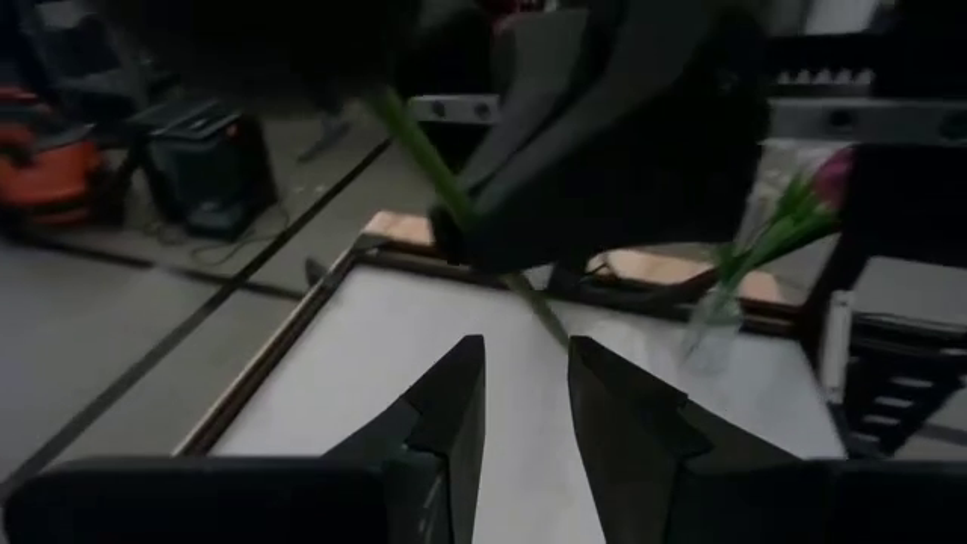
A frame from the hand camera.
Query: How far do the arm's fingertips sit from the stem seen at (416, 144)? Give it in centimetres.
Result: 5.3
